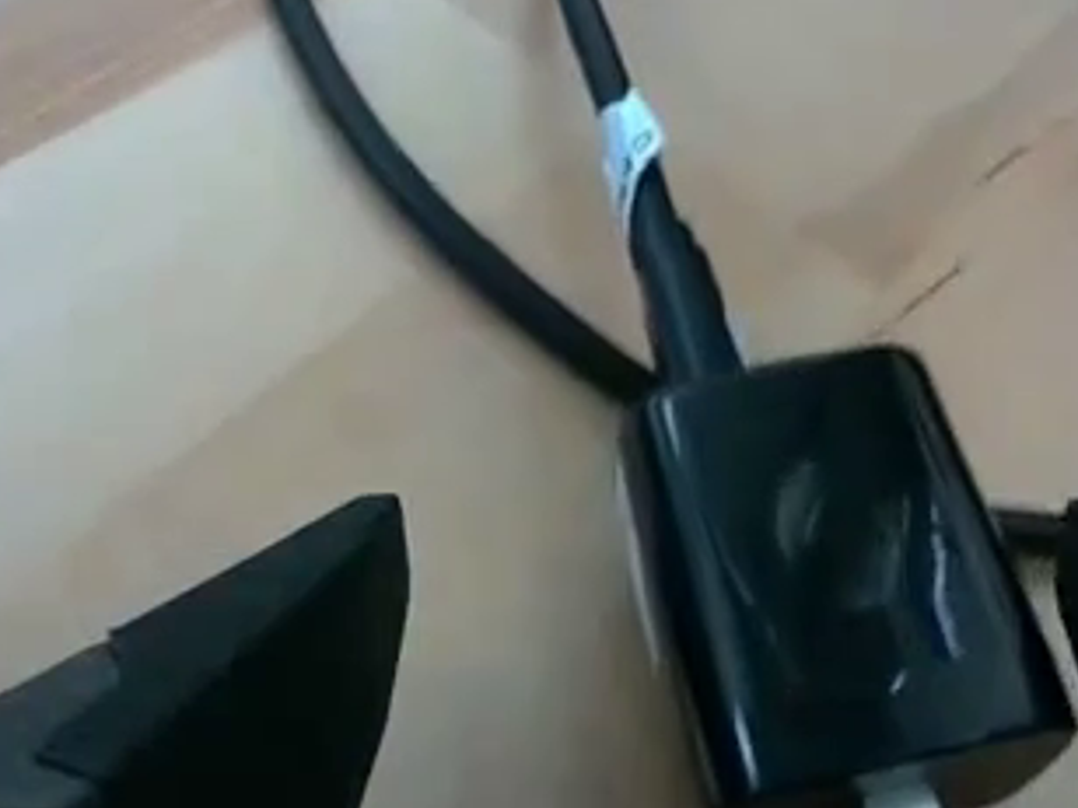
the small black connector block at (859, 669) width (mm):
31
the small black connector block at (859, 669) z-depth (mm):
94
